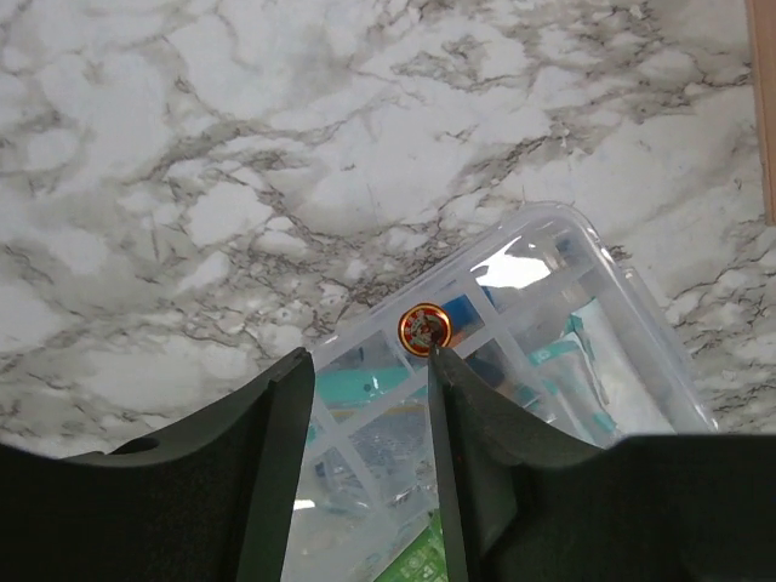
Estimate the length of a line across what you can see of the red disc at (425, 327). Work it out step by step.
Physical size ≈ 2.5 cm
Endpoints: (400, 341), (448, 316)
Size in pixels = √((448 - 400)² + (341 - 316)²) = 54 px
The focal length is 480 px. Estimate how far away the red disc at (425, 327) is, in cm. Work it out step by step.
Distance = focal length · physical size / size in pixels = 480 · 2.5 / 54 = 22.2 cm
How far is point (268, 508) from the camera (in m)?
0.092
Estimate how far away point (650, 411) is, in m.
0.225
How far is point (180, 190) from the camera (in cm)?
32.8
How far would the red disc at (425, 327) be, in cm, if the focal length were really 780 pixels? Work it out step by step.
Distance = focal length · physical size / size in pixels = 780 · 2.5 / 54 = 36.1 cm
